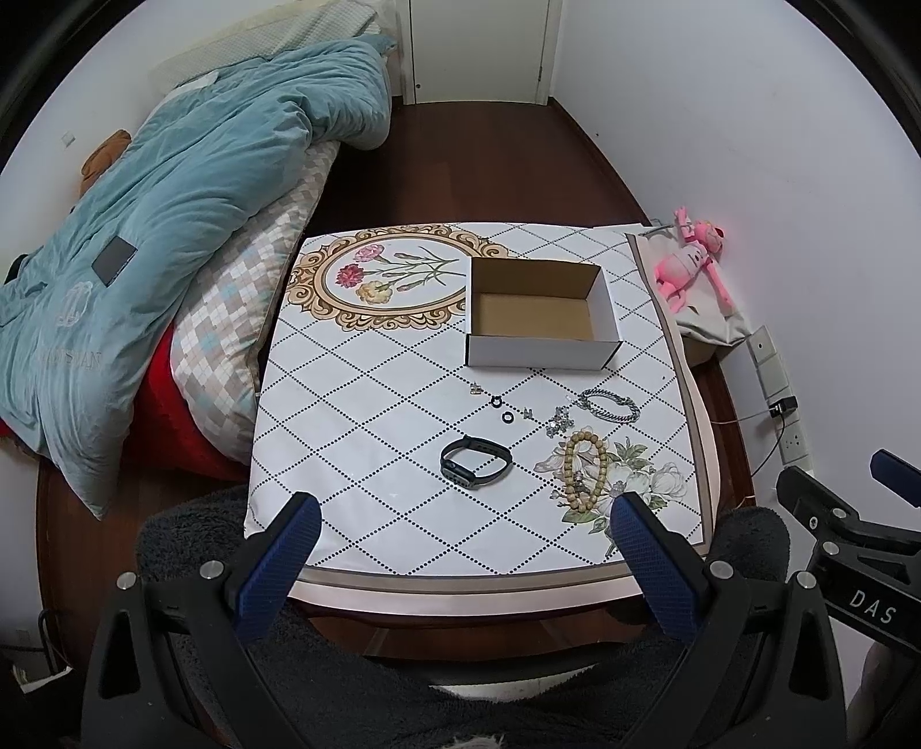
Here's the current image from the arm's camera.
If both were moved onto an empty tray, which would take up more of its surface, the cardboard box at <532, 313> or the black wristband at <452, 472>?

the cardboard box

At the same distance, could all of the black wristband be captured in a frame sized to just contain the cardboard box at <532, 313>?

yes

